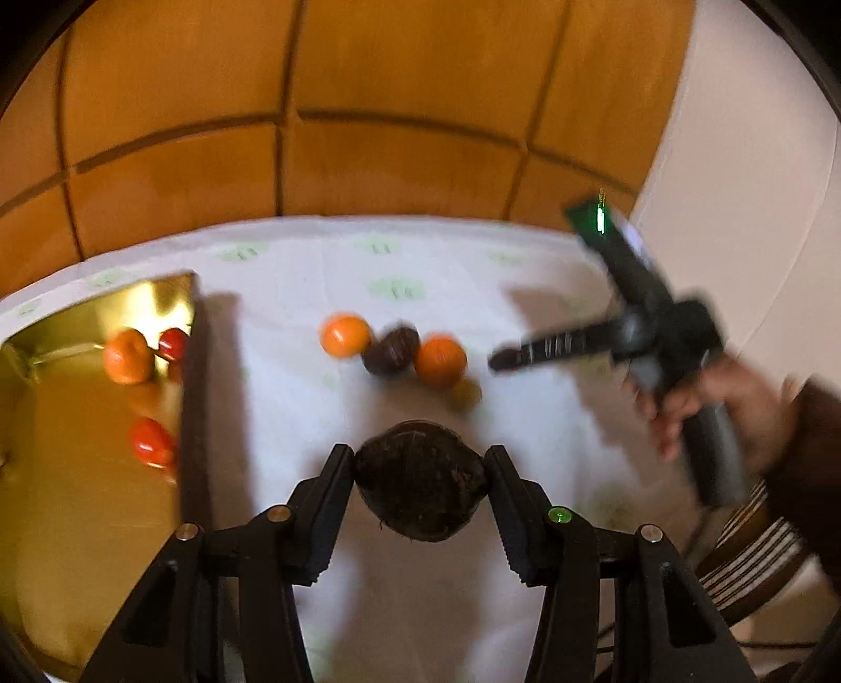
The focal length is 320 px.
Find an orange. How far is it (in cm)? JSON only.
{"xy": [442, 359], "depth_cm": 22.9}
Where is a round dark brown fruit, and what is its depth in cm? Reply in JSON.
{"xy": [424, 485], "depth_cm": 9.7}
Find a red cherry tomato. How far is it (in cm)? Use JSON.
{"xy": [173, 340], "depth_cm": 19.1}
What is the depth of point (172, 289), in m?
0.201
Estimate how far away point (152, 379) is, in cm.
18.6
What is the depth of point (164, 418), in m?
0.170
